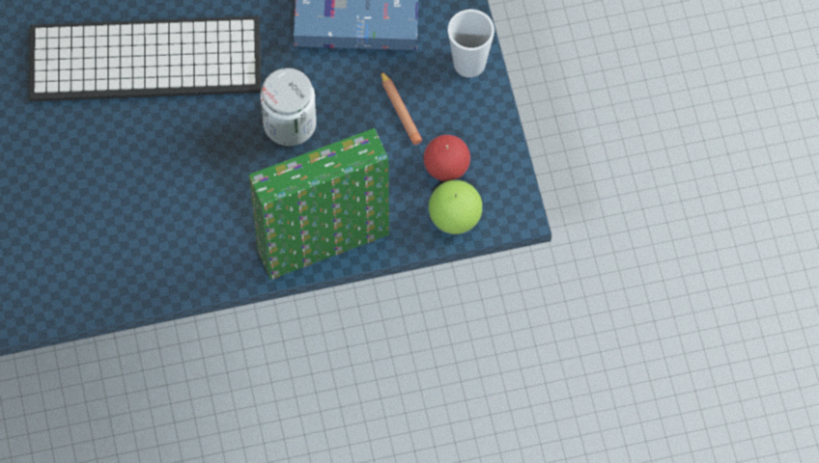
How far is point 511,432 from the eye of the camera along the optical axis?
186.18 inches

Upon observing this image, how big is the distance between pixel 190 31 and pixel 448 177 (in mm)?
478

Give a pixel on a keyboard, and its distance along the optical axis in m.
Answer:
(145,59), 4.325 m

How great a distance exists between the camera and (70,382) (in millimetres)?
4765

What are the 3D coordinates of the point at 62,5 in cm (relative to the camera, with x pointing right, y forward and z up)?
(-54.6, 438.0, 35.6)

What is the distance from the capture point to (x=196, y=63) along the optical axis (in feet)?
14.171

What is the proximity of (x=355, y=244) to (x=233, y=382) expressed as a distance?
0.653m

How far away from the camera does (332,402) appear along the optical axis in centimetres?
475.1

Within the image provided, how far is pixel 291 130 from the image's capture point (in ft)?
13.867

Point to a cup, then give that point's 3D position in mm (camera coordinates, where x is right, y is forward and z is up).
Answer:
(470, 41), at (95, 4325, 294)

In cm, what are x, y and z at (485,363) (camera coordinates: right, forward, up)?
(13.0, 478.1, -22.6)

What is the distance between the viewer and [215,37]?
4338 millimetres

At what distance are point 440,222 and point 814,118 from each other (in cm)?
106.6

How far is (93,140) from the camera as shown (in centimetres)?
428.3

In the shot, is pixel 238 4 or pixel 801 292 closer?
pixel 238 4

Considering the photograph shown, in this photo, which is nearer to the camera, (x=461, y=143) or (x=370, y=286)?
(x=461, y=143)

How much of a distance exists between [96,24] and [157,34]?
9.9cm

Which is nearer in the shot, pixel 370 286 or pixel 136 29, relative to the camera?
pixel 136 29

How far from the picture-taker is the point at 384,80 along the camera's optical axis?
169.77 inches
